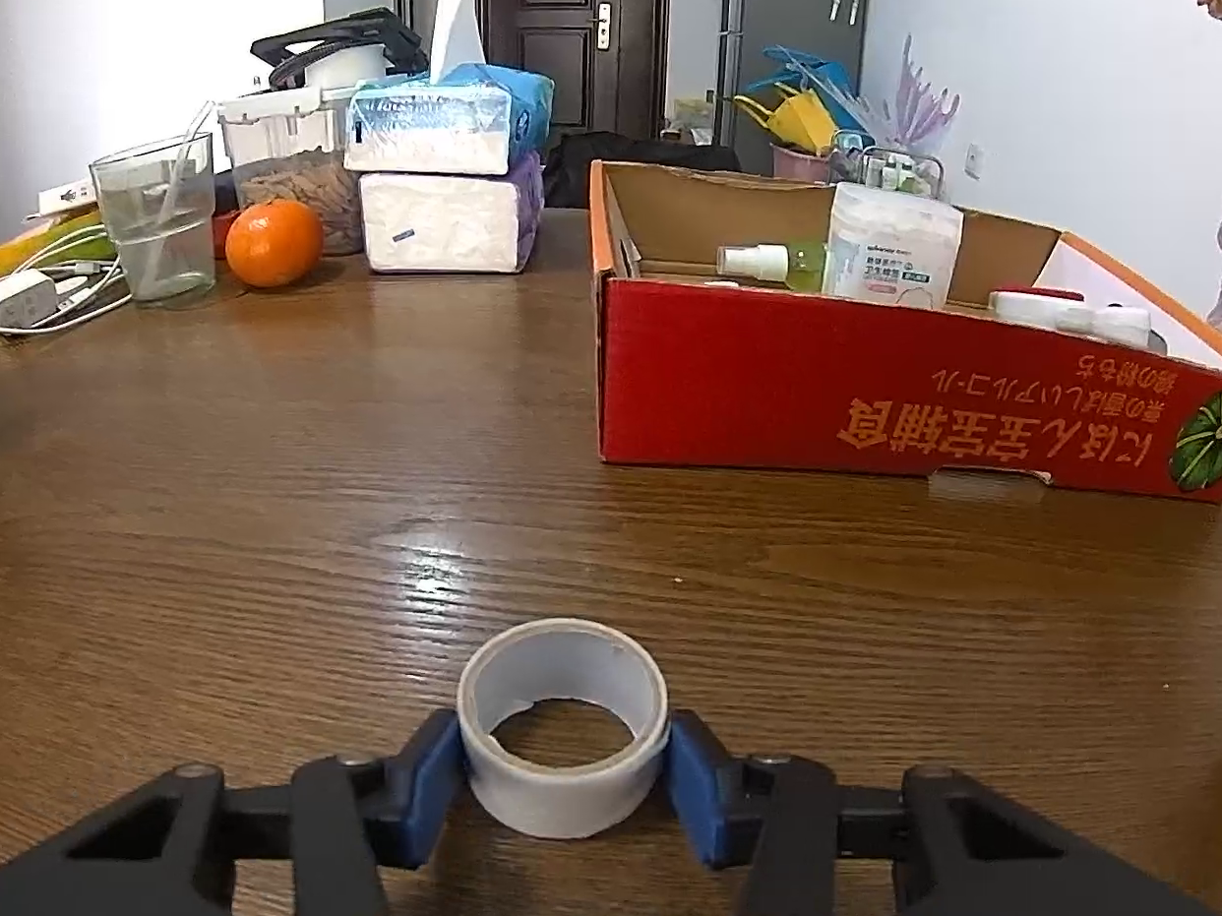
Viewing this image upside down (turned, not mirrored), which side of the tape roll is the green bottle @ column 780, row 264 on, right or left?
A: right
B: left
B
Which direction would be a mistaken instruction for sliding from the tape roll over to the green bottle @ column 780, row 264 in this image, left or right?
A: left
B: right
A
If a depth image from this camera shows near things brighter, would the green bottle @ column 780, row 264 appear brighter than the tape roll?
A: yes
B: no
B
